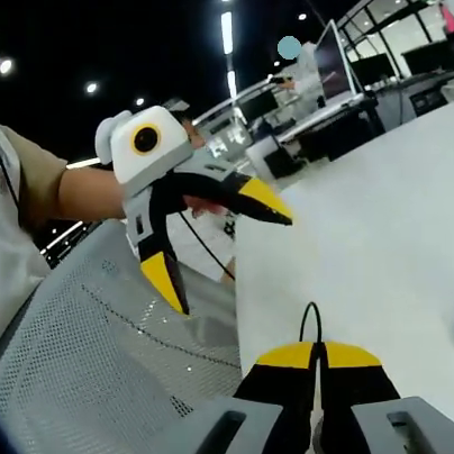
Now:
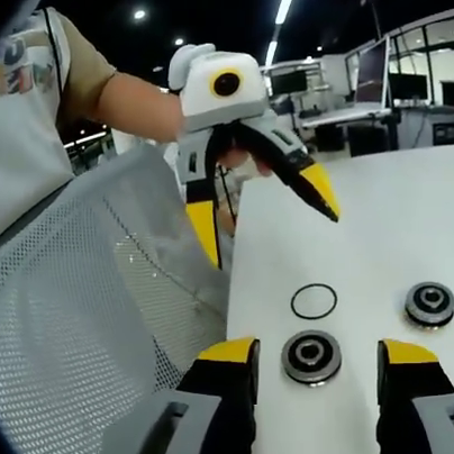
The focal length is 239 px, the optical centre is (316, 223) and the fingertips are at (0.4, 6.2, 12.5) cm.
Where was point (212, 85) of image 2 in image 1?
[134, 146]
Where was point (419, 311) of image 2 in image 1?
out of view
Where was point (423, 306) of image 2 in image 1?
out of view
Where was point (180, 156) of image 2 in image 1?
[129, 222]
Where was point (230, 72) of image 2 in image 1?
[144, 127]
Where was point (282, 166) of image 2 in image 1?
[225, 195]
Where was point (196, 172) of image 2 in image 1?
[143, 231]
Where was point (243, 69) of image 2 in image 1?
[155, 119]
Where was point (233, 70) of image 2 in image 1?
[146, 124]
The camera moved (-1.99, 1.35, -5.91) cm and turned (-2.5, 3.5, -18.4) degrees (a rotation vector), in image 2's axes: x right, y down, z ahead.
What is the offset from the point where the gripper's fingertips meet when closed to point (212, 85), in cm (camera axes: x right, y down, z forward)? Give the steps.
In image 1: (134, 146)
Lens distortion: too large to triangulate
Depth by eye ≈ 15.5 cm
Right of the camera ≈ -8.3 cm
Down from the camera ≈ -11.0 cm
Offset = (right, down, depth) − fingertips = (-8.3, -11.0, 15.5) − (0.4, 6.2, 12.5) = (-8.7, -17.2, 3.0) cm
If I closed now, would that point be between the fingertips? no
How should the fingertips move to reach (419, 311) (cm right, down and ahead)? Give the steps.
In image 1: out of view, so can't triangulate
Depth by eye ≈ 16.2 cm
Right of the camera ≈ 7.9 cm
Down from the camera ≈ 6.8 cm
Offset = (right, down, depth) − fingertips = (7.9, 6.8, 16.2) − (0.4, 6.2, 12.5) = (7.5, 0.6, 3.7) cm
If I closed now, would that point be between the fingertips? no
